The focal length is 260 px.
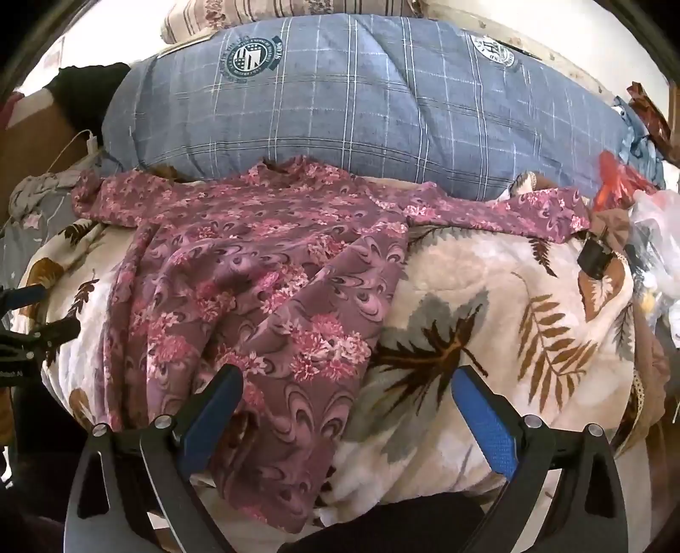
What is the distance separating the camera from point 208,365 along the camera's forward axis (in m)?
0.17

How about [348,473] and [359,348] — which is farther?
[359,348]

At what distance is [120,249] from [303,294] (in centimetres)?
35.2

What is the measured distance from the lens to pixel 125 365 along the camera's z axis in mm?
176

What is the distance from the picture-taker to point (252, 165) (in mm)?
485

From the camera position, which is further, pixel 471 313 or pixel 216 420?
pixel 471 313

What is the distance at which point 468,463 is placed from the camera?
0.15 m

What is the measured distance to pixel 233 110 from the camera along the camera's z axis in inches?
16.96

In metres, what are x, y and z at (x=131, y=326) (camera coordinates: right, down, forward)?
(-0.221, 0.037, 0.203)

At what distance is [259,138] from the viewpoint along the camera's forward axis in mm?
459

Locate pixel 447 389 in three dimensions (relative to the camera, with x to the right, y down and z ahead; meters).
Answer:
(0.077, 0.073, 0.175)

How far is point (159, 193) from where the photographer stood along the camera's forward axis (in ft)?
1.41

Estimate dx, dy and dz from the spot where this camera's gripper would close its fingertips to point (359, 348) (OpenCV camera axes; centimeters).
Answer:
(1.0, 0.6, 6.3)

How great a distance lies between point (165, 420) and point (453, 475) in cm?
19.2

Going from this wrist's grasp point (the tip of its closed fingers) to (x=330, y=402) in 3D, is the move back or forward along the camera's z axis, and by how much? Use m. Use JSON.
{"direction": "forward", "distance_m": 0.040}

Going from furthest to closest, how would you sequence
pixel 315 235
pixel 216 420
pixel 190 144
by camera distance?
1. pixel 190 144
2. pixel 315 235
3. pixel 216 420

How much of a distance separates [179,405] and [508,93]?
0.72 metres

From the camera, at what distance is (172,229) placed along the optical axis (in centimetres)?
31.7

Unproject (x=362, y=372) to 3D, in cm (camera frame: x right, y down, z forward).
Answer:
(1.3, 5.9, 18.2)

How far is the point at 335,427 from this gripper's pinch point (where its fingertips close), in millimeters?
62

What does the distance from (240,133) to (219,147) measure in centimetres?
5.9

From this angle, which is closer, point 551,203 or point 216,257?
point 216,257

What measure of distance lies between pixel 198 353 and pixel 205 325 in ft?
0.09

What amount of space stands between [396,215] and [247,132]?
380mm

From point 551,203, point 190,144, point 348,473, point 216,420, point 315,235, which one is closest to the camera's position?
point 216,420

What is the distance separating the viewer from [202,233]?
0.28m

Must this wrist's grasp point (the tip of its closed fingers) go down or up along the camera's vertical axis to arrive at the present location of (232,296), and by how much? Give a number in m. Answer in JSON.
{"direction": "up", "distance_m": 0.031}
